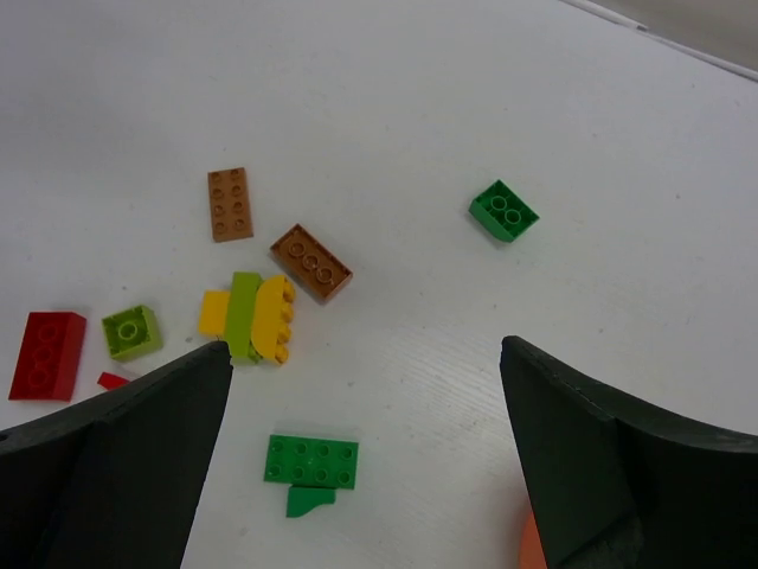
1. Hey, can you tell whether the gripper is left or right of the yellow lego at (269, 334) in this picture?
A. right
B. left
A
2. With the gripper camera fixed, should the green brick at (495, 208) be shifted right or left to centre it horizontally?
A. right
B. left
B
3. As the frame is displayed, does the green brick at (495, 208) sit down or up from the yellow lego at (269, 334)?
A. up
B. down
A
